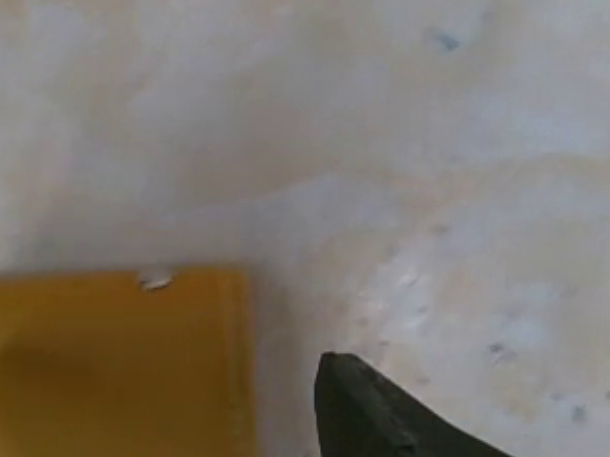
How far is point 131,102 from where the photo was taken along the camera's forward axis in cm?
16.7

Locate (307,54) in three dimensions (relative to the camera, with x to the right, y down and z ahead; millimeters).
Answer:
(0, -33, 171)

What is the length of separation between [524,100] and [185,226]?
6.9 cm

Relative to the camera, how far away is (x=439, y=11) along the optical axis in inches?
6.83

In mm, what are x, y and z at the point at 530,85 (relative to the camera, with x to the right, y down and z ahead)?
(42, -27, 177)

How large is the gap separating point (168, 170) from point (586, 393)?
0.09 metres

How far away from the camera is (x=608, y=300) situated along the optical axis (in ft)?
0.60

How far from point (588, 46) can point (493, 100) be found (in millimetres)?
20

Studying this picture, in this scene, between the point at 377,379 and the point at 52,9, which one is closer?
the point at 377,379

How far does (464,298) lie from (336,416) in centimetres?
5.3

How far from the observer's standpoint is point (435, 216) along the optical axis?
177mm

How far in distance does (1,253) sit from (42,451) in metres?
0.04

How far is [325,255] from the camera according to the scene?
175 mm

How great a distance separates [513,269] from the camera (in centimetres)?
18.0

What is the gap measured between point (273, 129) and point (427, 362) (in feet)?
0.18

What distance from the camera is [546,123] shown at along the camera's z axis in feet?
0.59

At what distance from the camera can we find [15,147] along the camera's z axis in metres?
0.17

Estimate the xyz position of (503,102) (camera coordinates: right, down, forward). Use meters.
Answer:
(0.037, -0.024, 0.177)

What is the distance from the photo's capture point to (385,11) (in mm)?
172

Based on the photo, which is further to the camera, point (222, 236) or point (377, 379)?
point (222, 236)
